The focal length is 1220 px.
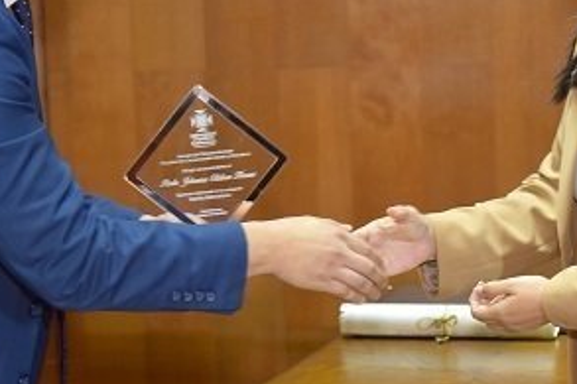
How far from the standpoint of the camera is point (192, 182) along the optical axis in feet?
8.45

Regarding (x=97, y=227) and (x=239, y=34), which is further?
(x=239, y=34)

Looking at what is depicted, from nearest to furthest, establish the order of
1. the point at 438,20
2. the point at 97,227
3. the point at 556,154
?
the point at 97,227 < the point at 556,154 < the point at 438,20

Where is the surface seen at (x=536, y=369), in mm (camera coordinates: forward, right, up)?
(2601, 530, -380)

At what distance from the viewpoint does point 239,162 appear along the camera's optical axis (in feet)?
8.43

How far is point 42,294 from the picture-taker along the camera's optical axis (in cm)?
182

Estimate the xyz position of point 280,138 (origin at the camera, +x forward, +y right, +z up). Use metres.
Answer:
(4.14, -0.03, 0.18)

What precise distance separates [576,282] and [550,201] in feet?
1.79

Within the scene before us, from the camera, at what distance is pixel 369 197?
13.6 ft

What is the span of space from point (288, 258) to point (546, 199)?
605mm

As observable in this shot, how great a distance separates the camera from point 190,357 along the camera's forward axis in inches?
171

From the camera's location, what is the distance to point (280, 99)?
13.6 ft

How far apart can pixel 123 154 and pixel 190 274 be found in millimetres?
2353

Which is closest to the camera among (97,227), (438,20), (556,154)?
(97,227)

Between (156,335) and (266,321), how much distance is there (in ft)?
1.28

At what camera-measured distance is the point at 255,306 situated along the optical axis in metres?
4.30

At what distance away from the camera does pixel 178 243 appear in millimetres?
1914

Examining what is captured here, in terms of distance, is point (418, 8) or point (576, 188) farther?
point (418, 8)

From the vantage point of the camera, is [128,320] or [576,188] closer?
[576,188]

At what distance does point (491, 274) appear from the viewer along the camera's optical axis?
237cm

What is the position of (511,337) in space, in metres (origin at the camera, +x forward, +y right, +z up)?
(2.85, 0.52, -0.34)

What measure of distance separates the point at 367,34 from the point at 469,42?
0.34 metres

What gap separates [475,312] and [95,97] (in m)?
2.41
